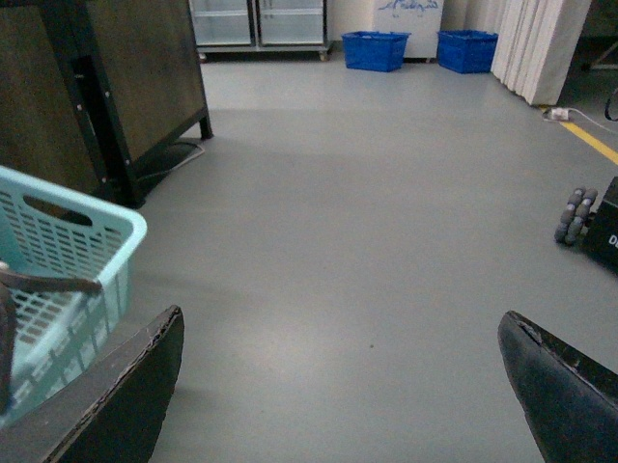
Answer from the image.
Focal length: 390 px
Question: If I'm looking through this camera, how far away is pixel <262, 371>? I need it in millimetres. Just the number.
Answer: 679

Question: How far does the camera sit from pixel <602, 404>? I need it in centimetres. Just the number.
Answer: 6.9

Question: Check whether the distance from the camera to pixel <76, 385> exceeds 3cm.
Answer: Yep

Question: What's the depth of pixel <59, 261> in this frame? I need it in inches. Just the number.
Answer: 24.8

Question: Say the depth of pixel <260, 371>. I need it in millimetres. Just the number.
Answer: 678

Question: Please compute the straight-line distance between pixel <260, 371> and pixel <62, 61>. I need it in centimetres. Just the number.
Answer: 84.8

